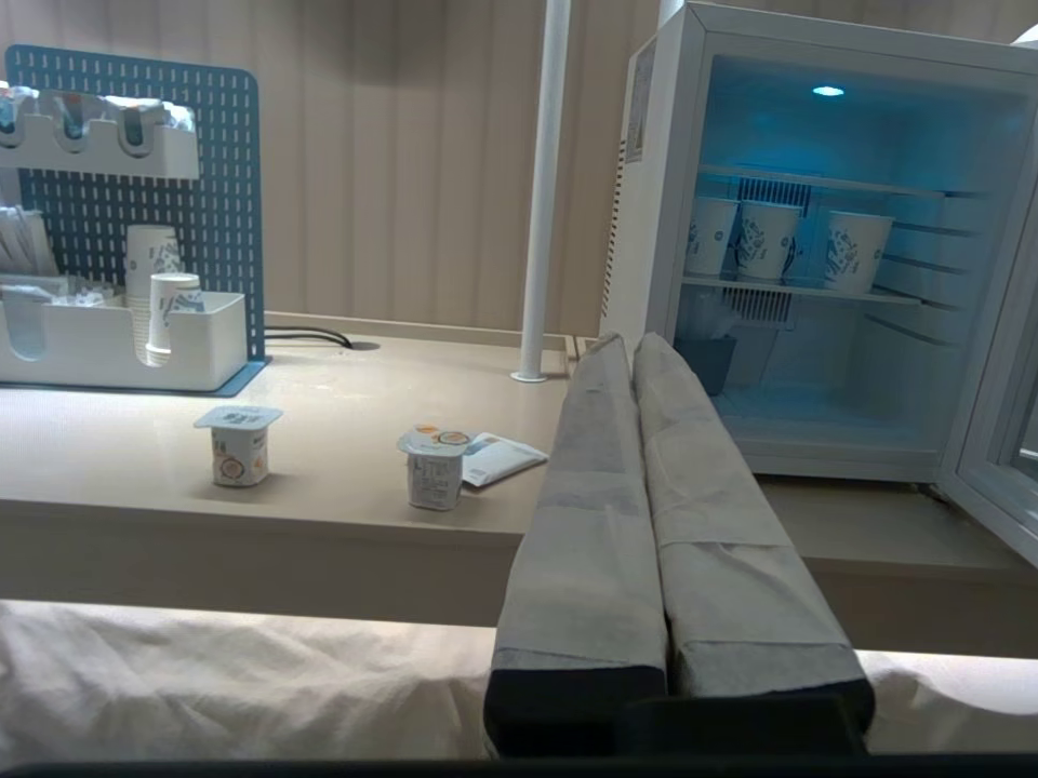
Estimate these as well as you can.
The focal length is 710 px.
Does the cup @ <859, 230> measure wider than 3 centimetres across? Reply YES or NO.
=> YES
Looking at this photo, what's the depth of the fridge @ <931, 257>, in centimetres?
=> ~80.2 centimetres
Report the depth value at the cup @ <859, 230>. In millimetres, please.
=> ~797 millimetres
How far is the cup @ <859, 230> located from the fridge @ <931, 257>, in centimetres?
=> ~9.0 centimetres
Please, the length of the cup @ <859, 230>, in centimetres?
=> ~8.7 centimetres
